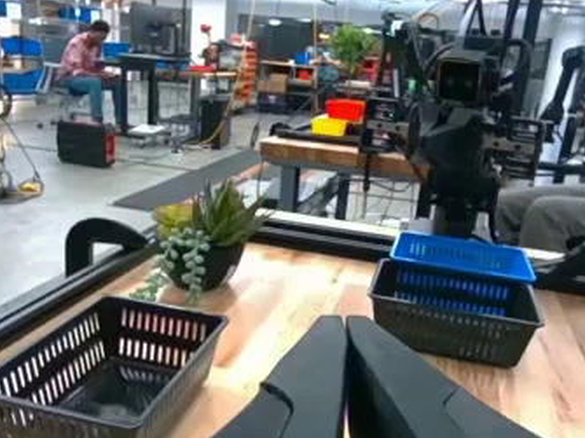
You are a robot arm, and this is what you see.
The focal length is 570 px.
(1) Quick one: gripper-relative move to the black basket located at (93,395), all three components?
A: left: 6 inches, down: 7 inches, forward: 10 inches
B: right: 6 inches, up: 7 inches, forward: 10 inches
C: left: 6 inches, up: 7 inches, forward: 10 inches
D: right: 6 inches, down: 7 inches, forward: 10 inches
Solution: A
